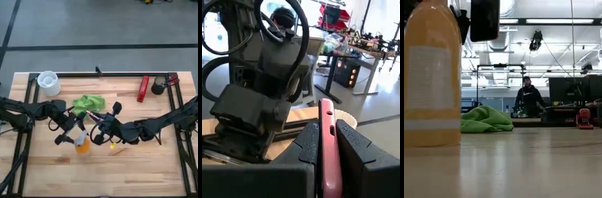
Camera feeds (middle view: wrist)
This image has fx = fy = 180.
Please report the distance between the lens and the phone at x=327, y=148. Close to 8.1 cm.
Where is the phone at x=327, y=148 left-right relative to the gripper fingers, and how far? Just about 0.4 cm to the left.
